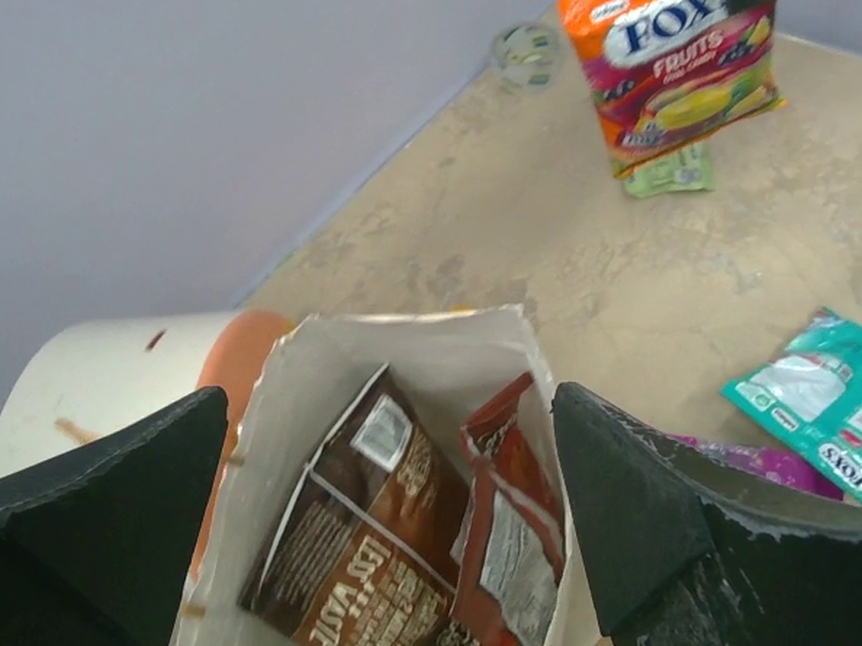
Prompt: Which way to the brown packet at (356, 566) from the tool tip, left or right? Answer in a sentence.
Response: To reach the brown packet at (356, 566), the hand has to go left.

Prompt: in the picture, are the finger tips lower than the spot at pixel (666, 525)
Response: No.

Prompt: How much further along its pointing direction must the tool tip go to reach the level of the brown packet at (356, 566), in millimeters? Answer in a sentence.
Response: Measured along the approach axis, the fingertips are short of the brown packet at (356, 566) by 31 mm.

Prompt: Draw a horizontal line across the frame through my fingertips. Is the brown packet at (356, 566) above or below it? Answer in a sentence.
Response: In the frame, the brown packet at (356, 566) is below the fingertips.

